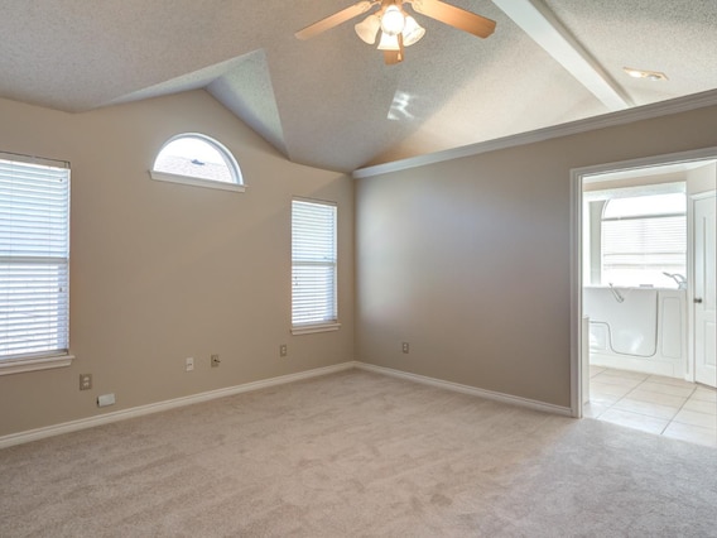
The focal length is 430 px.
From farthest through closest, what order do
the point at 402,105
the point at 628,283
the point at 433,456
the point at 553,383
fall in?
the point at 628,283
the point at 402,105
the point at 553,383
the point at 433,456

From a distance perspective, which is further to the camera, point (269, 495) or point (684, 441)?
point (684, 441)

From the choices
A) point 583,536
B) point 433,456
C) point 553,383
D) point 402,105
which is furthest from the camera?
point 402,105

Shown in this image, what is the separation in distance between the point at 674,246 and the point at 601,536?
4.98 m

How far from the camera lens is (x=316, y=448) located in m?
3.03

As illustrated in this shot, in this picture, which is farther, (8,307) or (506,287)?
(506,287)

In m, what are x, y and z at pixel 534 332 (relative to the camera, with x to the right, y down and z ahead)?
(1.63, 0.59, 3.97)

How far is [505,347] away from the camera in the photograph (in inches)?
164

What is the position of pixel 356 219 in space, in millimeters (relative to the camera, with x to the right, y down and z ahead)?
(-26, -656, 5594)

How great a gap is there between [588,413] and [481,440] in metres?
1.29

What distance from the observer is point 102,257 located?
11.5ft

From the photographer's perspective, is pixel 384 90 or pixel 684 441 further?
pixel 384 90

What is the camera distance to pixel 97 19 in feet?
8.46

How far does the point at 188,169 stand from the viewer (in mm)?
4086

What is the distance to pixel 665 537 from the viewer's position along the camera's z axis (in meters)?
2.06

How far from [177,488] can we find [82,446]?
3.57 ft

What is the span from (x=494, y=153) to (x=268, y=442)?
3.35 m

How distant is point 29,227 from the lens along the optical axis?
3177 millimetres

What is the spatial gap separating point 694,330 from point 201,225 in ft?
17.9

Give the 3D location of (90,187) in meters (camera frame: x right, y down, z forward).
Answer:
(-2.18, -0.66, 3.43)

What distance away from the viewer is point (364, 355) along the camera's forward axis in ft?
18.1

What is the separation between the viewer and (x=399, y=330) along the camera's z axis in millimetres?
5112

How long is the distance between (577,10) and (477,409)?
3.31m
